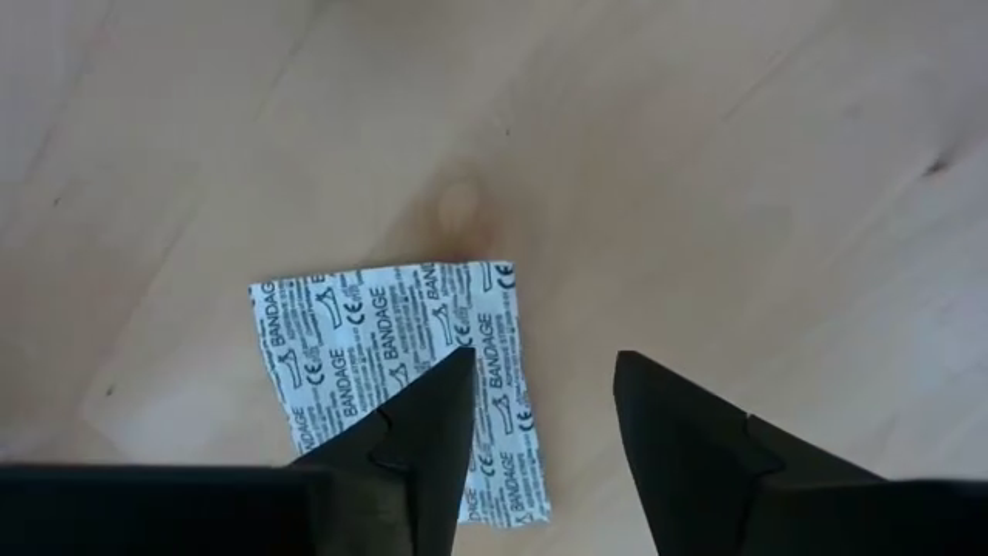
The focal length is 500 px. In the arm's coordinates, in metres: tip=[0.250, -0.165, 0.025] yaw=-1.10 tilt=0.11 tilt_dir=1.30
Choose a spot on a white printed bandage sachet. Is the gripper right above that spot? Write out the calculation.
White printed bandage sachet: pixel (358, 329)
Where the gripper would land: (544, 315)
Error right in the picture ≈ -0.056 m
Error up in the picture ≈ -0.007 m
Picture right, in the arm's axes = (cos(yaw), sin(yaw)) = (cos(-1.10), sin(-1.10)) = (0.454, -0.891)
Picture up, in the arm's axes = (-sin(yaw), cos(yaw)) = (0.891, 0.454)
Move = error right × picture right + error up × picture up = -0.056 × (0.454, -0.891) + (-0.007) × (0.891, 0.454) = (-0.032, 0.047) m
Target = tip + move = (0.250, -0.165) + (-0.032, 0.047) = (0.218, -0.118) m
Length of the move = √((-0.032)² + 0.047²) = 0.057 m
Lined up (within 0.02 m)? 0.057 ≥ 0.02, so no
